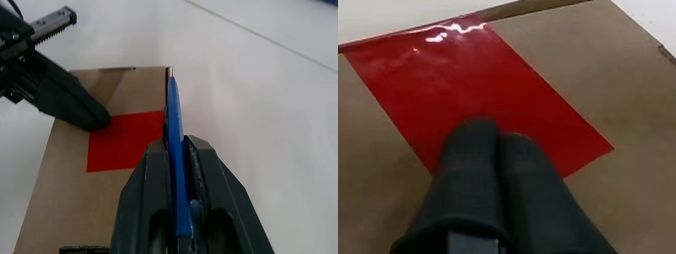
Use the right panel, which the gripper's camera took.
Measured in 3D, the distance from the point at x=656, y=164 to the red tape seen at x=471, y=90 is 51 mm.
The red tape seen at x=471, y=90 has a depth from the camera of 133 mm.
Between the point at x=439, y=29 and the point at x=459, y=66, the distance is 16 mm.
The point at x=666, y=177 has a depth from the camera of 127 mm.
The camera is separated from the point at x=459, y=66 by 138 mm.
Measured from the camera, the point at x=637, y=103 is 146 mm away.
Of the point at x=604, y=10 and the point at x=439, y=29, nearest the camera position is the point at x=439, y=29.
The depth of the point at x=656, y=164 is 130 mm.
